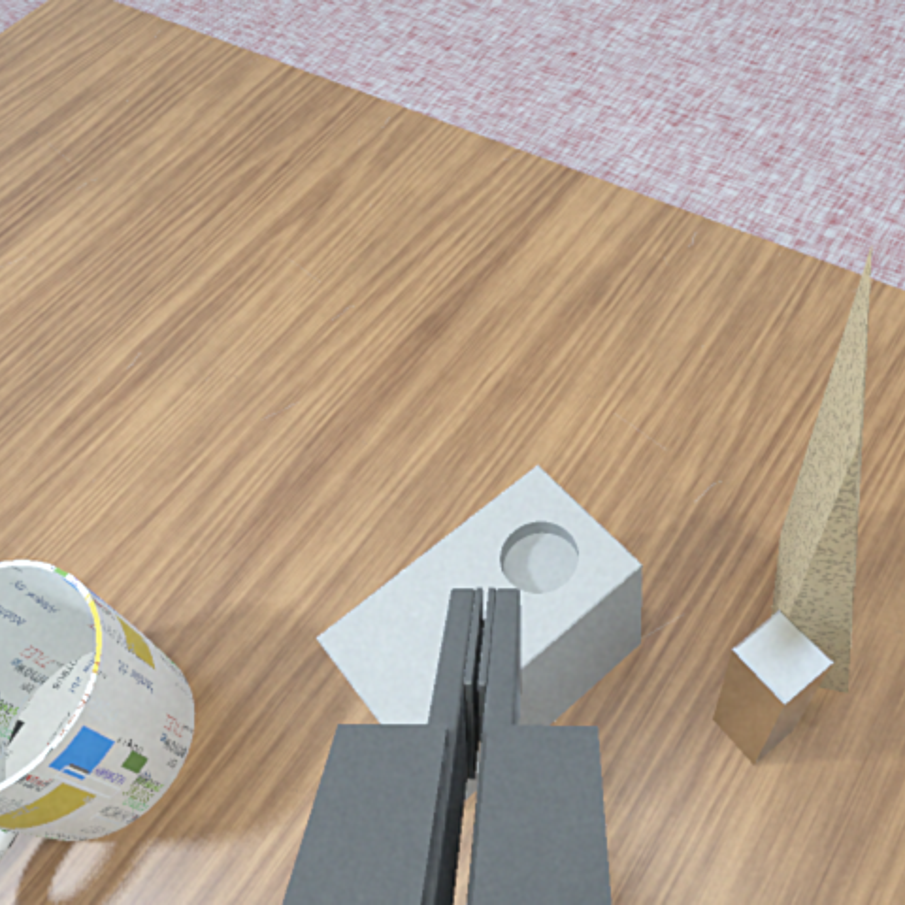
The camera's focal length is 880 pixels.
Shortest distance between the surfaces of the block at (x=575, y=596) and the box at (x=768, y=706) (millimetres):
35 millimeters
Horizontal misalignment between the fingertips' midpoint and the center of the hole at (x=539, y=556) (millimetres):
58 millimeters
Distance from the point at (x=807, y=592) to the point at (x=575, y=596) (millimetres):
64 millimeters
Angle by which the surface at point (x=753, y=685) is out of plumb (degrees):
1°
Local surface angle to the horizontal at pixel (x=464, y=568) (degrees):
0°
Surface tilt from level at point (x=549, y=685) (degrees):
90°
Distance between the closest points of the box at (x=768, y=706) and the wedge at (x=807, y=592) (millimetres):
6 millimeters
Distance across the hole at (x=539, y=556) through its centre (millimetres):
24 millimeters
